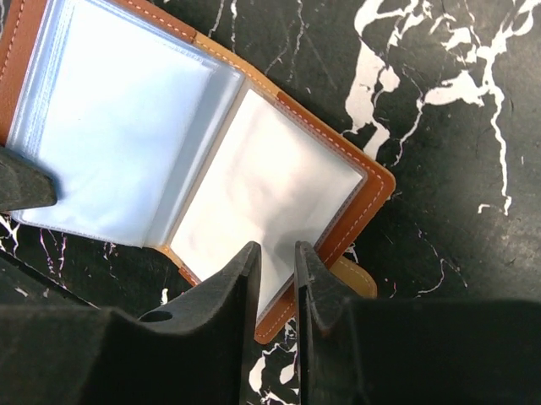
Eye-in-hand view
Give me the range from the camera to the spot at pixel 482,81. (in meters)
0.118 m.

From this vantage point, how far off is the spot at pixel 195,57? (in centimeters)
14.4 cm.

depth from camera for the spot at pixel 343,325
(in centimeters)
4.0 cm.

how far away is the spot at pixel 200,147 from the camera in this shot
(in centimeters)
16.1 cm.

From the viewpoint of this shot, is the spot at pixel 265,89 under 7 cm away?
No.

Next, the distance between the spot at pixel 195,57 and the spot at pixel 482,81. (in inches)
4.1 in.

